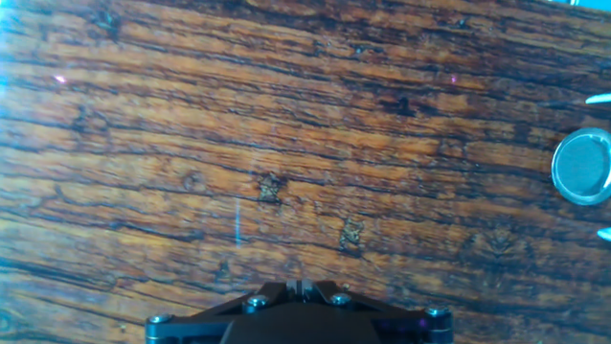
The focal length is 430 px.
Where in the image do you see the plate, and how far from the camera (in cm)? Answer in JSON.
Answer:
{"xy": [583, 168], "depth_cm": 35.8}

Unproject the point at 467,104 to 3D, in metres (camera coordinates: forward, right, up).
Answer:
(0.351, 0.132, 0.054)

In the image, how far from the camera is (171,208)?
0.347m

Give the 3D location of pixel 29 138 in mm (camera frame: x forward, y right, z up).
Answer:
(337, -213, 26)

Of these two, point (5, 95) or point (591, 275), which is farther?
point (591, 275)

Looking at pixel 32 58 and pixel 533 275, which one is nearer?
pixel 32 58

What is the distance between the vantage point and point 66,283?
1.139 feet

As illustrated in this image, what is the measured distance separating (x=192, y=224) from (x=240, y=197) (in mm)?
44

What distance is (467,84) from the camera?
349 mm

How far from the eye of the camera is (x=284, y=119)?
0.346 m

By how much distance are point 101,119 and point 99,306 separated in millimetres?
149

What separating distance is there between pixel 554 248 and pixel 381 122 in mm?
182

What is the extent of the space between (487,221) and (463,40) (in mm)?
150

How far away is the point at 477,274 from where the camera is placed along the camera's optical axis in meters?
0.365

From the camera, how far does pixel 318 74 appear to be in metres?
0.344

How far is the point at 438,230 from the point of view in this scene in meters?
0.360

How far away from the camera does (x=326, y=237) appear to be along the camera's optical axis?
356 mm
